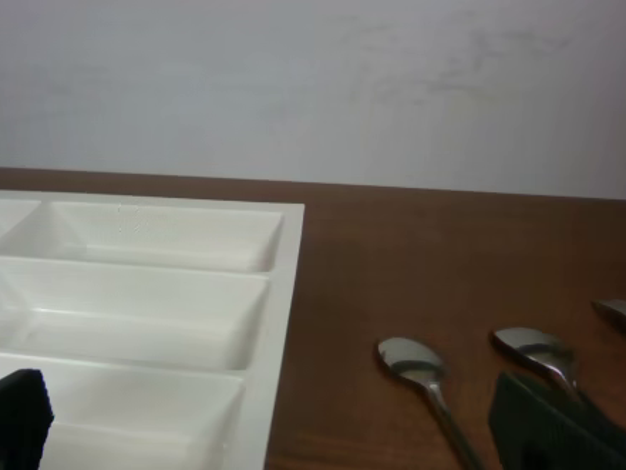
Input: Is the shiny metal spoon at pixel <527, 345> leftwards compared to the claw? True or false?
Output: false
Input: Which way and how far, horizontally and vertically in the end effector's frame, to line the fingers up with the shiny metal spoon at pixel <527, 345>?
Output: right by 7.6 inches / down by 6.0 inches
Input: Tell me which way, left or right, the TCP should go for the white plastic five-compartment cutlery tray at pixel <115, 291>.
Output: left
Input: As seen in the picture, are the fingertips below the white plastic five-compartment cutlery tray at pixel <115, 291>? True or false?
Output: true
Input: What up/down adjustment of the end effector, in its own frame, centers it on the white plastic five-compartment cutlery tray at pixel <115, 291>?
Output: down by 5.3 inches
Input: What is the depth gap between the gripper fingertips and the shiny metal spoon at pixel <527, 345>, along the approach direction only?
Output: 8.0 inches
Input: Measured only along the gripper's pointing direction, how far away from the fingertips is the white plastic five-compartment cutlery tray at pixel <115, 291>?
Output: 9.7 inches
